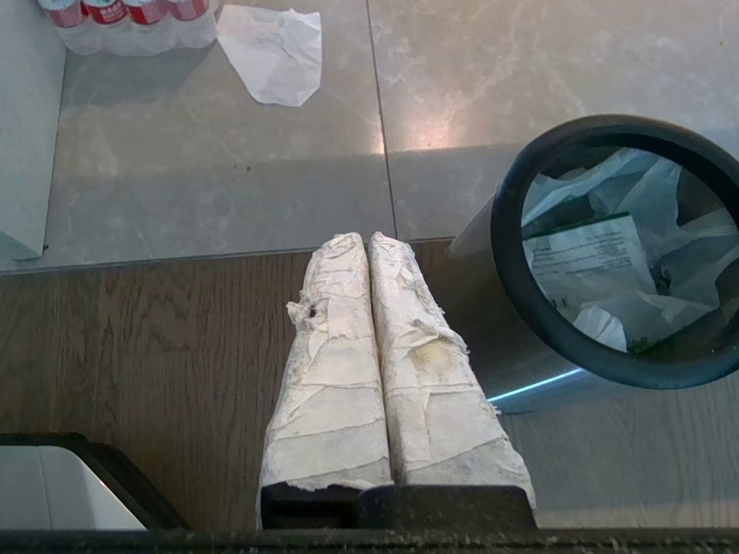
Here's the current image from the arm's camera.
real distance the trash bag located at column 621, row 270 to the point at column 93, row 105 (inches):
31
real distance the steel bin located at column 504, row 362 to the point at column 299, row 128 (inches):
20
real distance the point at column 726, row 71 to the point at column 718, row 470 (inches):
24
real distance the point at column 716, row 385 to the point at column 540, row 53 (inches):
22
